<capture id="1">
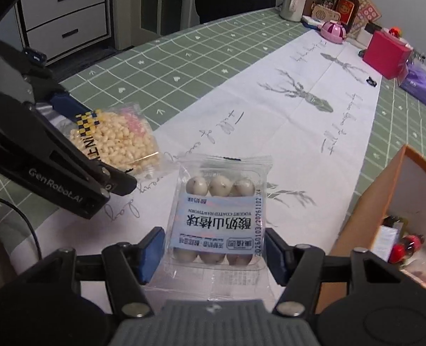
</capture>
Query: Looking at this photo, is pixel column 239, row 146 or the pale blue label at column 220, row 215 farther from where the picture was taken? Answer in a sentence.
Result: It would be pixel column 239, row 146.
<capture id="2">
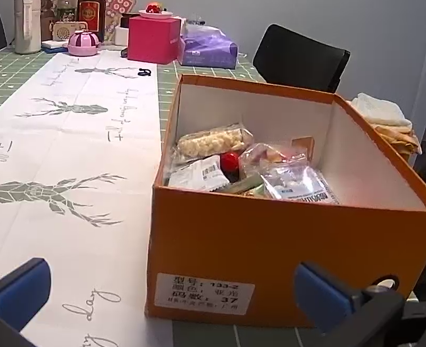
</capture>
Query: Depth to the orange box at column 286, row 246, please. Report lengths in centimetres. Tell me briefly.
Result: Looks like 25.1 cm.
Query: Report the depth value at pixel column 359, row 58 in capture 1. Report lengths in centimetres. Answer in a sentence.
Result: It's 70.0 cm away.
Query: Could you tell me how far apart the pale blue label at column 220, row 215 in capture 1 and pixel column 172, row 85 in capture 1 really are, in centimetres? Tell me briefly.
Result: Best guess: 36.9 cm.
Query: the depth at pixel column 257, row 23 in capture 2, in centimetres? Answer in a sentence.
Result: The camera is 128.1 cm from pixel column 257, row 23 in capture 2.
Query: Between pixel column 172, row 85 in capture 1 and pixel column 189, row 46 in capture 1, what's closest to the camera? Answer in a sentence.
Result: The closer one is pixel column 172, row 85 in capture 1.
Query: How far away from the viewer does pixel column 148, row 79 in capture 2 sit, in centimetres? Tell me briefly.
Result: Roughly 85.0 cm from the viewpoint.
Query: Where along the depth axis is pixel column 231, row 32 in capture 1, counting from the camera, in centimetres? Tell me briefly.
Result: About 64.9 cm.
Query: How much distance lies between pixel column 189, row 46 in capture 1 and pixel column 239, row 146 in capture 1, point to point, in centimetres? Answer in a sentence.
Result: I'd say 32.5 cm.
